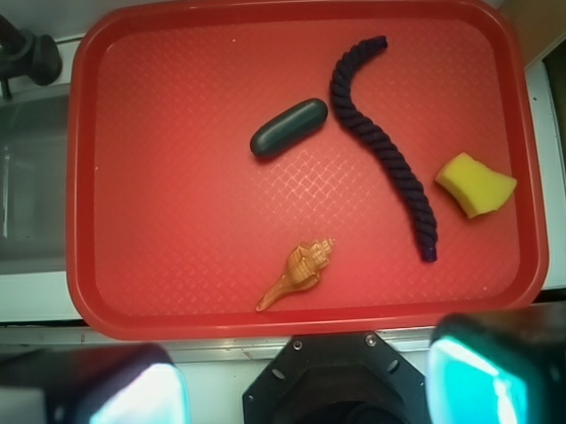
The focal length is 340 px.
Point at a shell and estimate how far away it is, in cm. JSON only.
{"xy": [298, 273], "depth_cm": 26.5}
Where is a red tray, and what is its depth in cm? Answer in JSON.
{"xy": [102, 199], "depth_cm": 29.1}
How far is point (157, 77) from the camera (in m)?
0.299
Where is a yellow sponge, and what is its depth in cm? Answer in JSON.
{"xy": [475, 184], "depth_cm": 27.2}
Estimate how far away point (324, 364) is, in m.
0.267
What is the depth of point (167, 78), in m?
0.299
